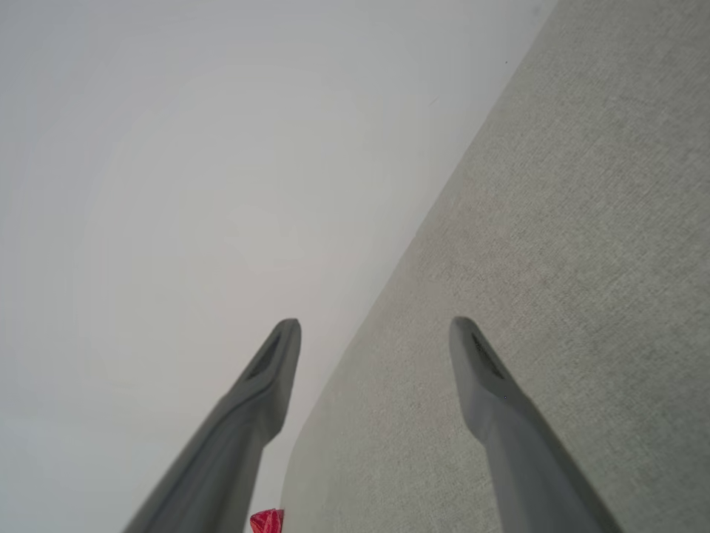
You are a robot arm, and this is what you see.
<question>I want to know how far the spot at x=211, y=124 is from the camera.
(A) 0.264m
(B) 0.540m</question>
<answer>B</answer>
<question>The spot at x=685, y=135 or the spot at x=266, y=169, farther from camera?
(A) the spot at x=685, y=135
(B) the spot at x=266, y=169</question>
<answer>B</answer>
<question>Find out if the spot at x=325, y=135 is farther than 0.3m from the camera
(A) No
(B) Yes</question>
<answer>B</answer>
<question>Quick one: depth of the spot at x=401, y=203?
(A) 1.192m
(B) 0.608m
(C) 0.158m
(D) 0.310m</question>
<answer>B</answer>
